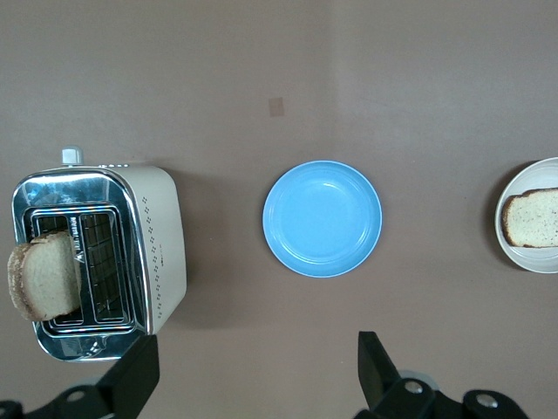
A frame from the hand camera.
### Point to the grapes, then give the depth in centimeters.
I don't see any grapes in this image.

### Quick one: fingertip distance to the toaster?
approx. 34.8cm

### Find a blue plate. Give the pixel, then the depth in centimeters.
(323, 218), 58.1cm

